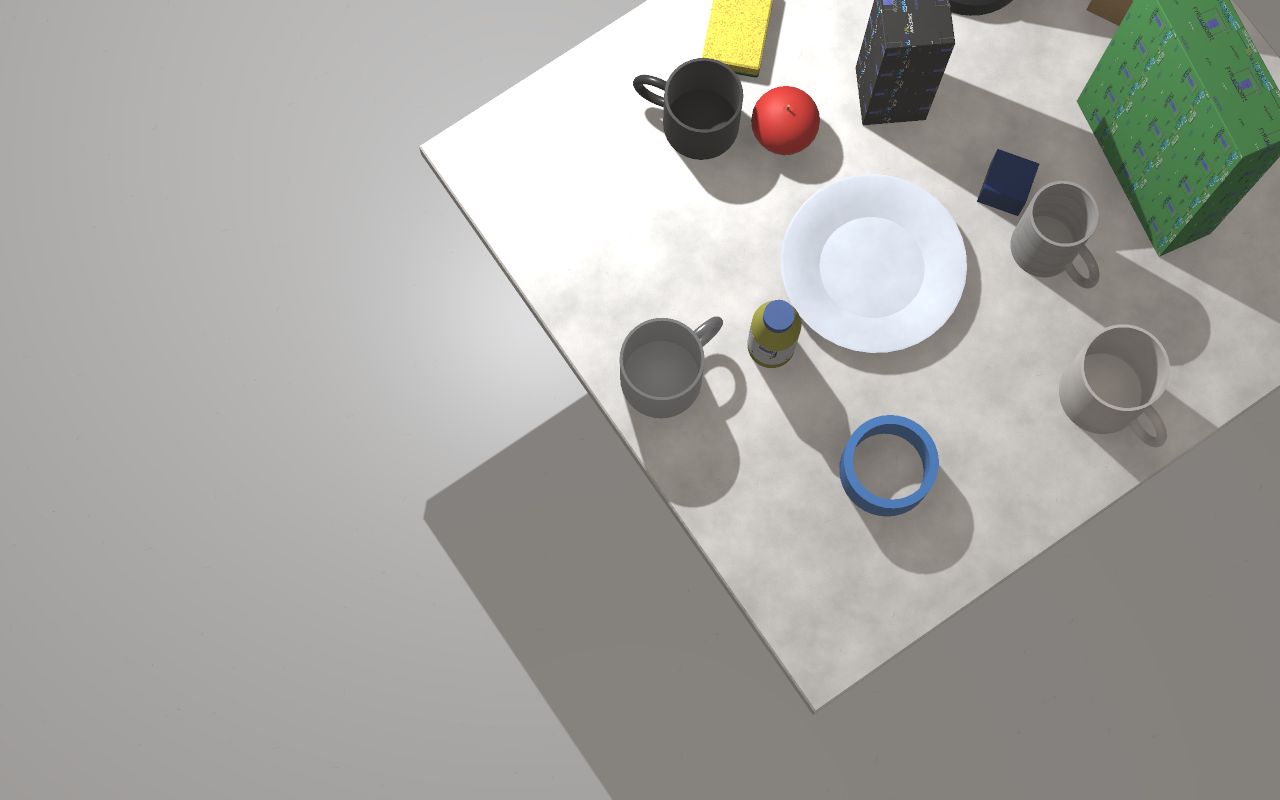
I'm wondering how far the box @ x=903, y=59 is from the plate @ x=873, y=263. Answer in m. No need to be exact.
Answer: 0.2
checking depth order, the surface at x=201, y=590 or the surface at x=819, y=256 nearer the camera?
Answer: surface at x=819, y=256
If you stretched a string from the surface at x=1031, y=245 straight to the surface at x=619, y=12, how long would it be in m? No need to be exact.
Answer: 1.0
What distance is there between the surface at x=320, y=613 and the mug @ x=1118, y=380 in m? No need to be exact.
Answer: 1.1
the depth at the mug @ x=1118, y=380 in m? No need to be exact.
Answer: 2.1
